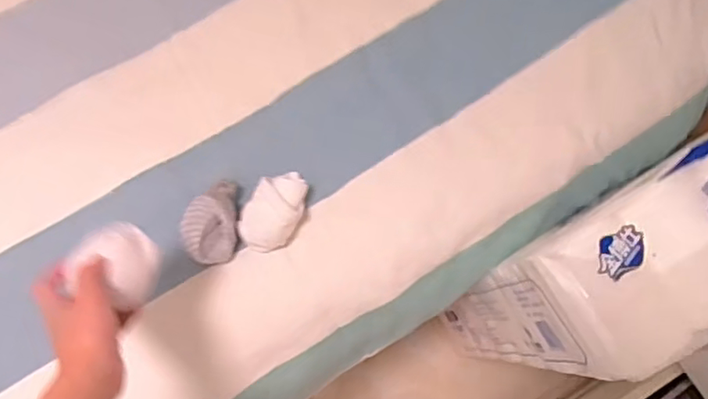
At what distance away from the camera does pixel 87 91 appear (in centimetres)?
71.9

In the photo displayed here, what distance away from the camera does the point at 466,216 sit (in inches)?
26.70

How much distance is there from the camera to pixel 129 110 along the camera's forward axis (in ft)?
2.430

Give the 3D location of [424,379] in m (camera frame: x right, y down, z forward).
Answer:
(0.136, 0.344, 1.131)

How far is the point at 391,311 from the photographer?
686mm

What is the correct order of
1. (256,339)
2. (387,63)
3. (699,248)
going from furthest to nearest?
(387,63) → (256,339) → (699,248)

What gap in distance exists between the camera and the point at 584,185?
704 mm

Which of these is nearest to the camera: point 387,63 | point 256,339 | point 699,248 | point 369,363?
point 699,248

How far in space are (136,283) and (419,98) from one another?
0.398 metres

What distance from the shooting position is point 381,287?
2.206 feet

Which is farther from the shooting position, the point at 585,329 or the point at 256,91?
the point at 256,91

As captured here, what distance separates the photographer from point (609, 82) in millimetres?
696

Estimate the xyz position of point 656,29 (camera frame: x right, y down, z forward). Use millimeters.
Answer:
(362, -203, 711)

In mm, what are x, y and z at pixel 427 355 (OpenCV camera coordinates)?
(142, 299, 1131)

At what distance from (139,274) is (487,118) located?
415 mm

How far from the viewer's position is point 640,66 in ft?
2.300

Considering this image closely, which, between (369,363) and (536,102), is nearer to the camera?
(536,102)

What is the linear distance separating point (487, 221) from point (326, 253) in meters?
0.189

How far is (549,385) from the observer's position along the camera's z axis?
3.368 ft

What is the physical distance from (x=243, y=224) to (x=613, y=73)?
0.465 m

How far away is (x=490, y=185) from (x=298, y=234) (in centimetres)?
22.7

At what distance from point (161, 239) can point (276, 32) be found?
0.289 metres

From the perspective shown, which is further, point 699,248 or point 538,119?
point 538,119
